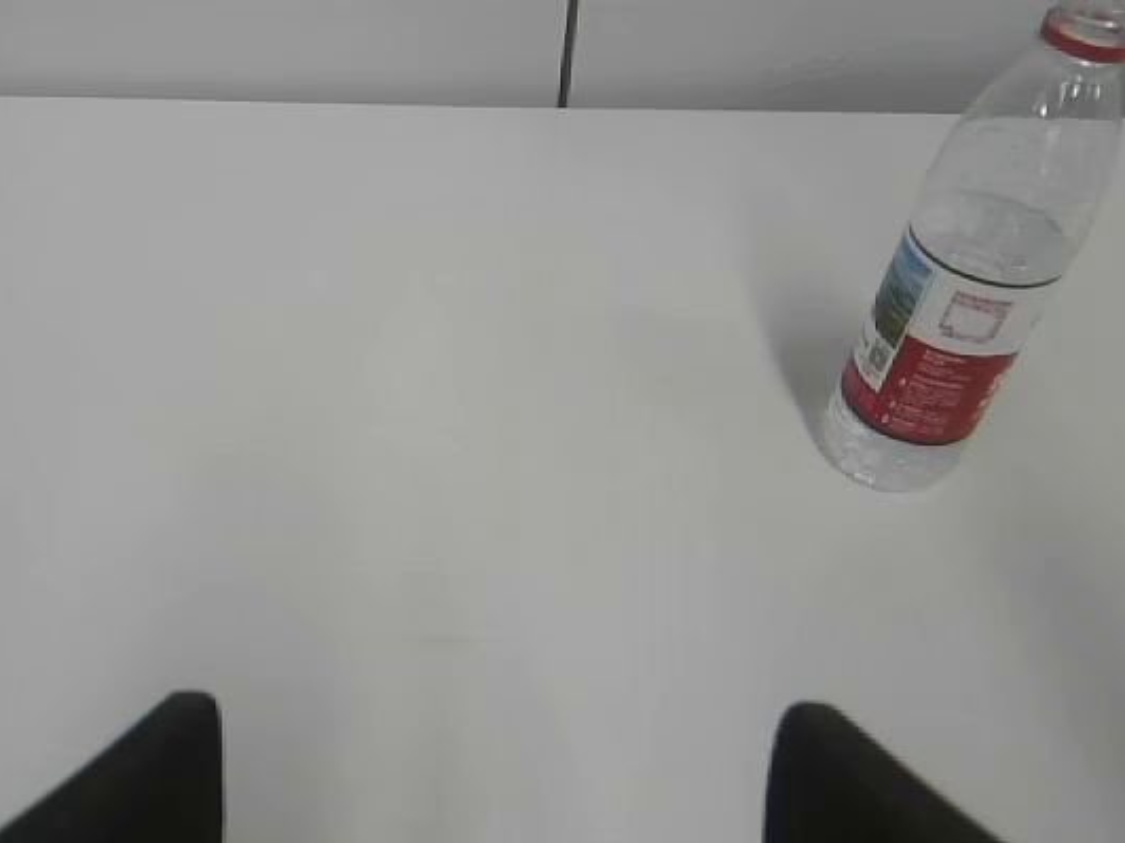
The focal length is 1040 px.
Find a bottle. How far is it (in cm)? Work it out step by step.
Position in the image: (950, 267)
Opposite edges: (916, 198), (1065, 273)
Apparent span = sqrt((1065 - 916)^2 + (273 - 198)^2) = 167 px
Real span: about 6.0 cm
Depth = focal length * real span / apparent span = 1040 * 6.0 / 167 = 37.4 cm
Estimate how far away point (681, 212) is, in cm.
62.9
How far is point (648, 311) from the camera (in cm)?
56.2
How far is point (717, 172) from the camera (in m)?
0.662
